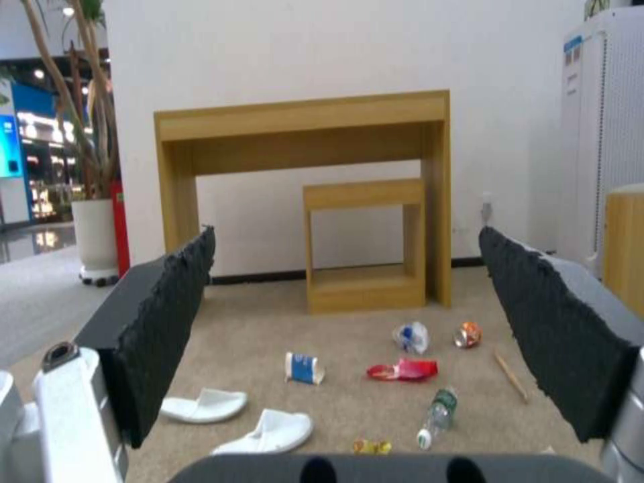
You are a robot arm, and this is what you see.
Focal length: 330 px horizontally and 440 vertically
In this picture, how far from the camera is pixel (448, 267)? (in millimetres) 1539 millimetres
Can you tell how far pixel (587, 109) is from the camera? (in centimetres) 161 centimetres
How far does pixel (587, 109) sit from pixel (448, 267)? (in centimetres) 93 centimetres
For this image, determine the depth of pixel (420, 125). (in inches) 71 inches
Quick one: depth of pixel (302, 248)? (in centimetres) 218 centimetres
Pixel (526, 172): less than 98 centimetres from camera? no
